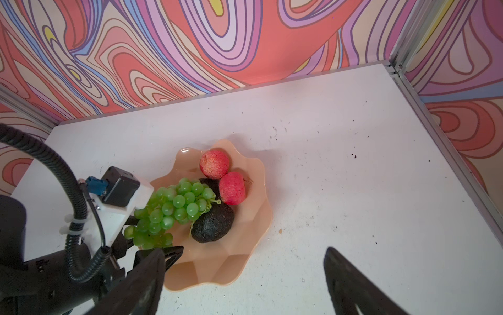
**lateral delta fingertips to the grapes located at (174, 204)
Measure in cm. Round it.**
10 cm to the left, approximately.

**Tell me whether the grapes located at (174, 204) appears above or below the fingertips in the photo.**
The grapes located at (174, 204) appears above the fingertips in the photo.

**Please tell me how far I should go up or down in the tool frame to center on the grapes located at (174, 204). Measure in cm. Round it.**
For the arm to point straight at the grapes located at (174, 204), its up/down shift in gripper coordinates is 10 cm down.

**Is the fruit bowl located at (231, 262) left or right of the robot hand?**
I'm going with left.

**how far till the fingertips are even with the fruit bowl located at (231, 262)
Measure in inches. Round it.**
Close to 5 in.

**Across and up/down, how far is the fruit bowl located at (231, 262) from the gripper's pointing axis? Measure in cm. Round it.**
It's 2 cm to the left and 18 cm down.

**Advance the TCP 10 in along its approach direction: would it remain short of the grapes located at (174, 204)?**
No.

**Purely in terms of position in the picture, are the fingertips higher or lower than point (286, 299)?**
In the picture, the fingertips appear higher than point (286, 299).

